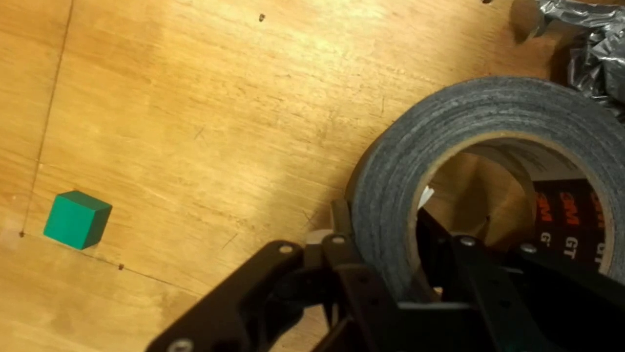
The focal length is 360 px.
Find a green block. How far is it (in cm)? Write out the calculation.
Position in the image: (76, 220)
Edge pixels: (67, 244), (87, 194)
Size in the image = sqrt((87 - 67)^2 + (244 - 194)^2) = 54 px
Real size: about 3.9 cm
Depth = focal length * real size / size in the image = 360 * 3.9 / 54 = 26.0 cm
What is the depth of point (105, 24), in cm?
26.7
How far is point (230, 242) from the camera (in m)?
0.285
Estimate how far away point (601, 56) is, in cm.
22.5
